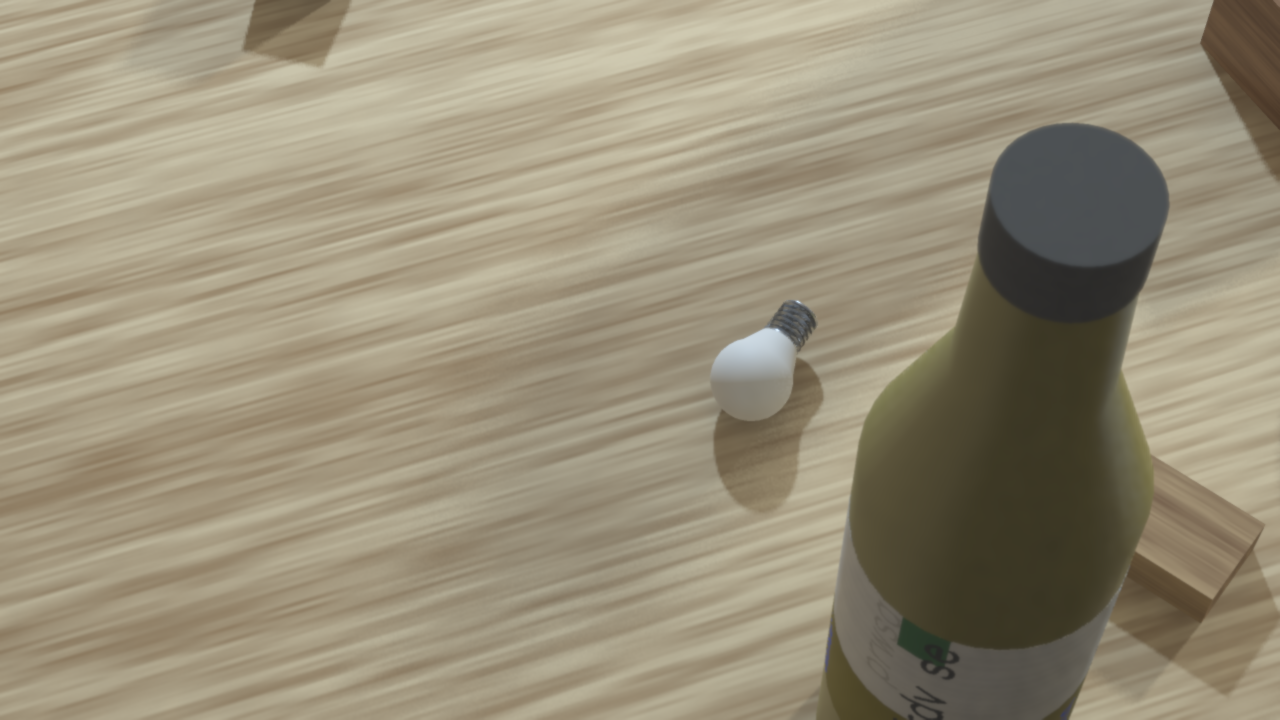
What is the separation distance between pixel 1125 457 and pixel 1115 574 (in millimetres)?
31

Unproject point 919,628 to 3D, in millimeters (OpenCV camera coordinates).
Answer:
(57, 55, 464)

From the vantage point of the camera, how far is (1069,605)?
1.472 ft

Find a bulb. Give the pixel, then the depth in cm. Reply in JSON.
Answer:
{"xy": [762, 364], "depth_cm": 60.8}

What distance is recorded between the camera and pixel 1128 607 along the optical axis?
0.593 meters

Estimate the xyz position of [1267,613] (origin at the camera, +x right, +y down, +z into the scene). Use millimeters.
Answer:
(165, 67, 592)

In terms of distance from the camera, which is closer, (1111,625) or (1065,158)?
(1065,158)

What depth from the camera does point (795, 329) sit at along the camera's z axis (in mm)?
621

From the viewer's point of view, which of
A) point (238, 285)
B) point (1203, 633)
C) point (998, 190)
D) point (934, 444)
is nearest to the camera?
point (998, 190)

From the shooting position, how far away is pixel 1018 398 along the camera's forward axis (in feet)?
1.336

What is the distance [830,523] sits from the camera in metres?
0.607

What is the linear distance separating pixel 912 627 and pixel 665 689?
0.424 ft

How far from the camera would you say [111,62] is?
2.274 feet

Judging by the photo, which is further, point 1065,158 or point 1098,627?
point 1098,627

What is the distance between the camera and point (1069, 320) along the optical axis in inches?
15.14

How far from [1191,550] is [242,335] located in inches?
10.53

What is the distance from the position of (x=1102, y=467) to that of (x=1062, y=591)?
0.030m

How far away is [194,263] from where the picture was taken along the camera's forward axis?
2.142 feet
